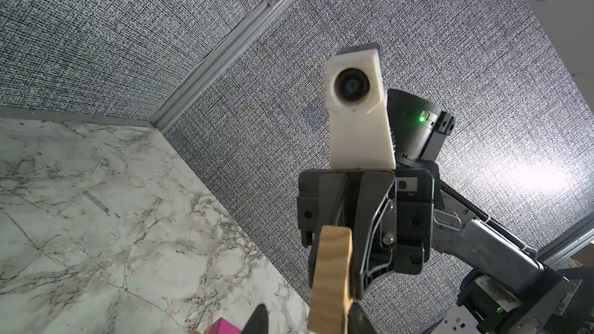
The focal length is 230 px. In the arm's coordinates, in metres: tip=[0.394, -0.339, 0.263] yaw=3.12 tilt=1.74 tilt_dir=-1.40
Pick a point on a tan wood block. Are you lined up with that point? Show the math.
Tan wood block: pixel (331, 300)
Spot straight below the gripper: (305, 317)
Gap right in the image ≈ 0.001 m
Gap up in the image ≈ -0.001 m
Image right, in the arm's axes = (cos(yaw), sin(yaw)) = (cos(3.12), sin(3.12)) = (-1.000, 0.022)
Image up, in the arm's axes = (-sin(yaw), cos(yaw)) = (-0.022, -1.000)
Move = gap right · image right + gap up · image up = 0.001 · (-1.000, 0.022) + (-0.001) · (-0.022, -1.000) = (-0.001, 0.001) m
Goal = tip + move = (0.394, -0.339) + (-0.001, 0.001) = (0.393, -0.338) m
Distance to move = √((-0.001)² + 0.001²) = 0.001 m
Lined up (within 0.02 m)? 0.001 < 0.02, so yes
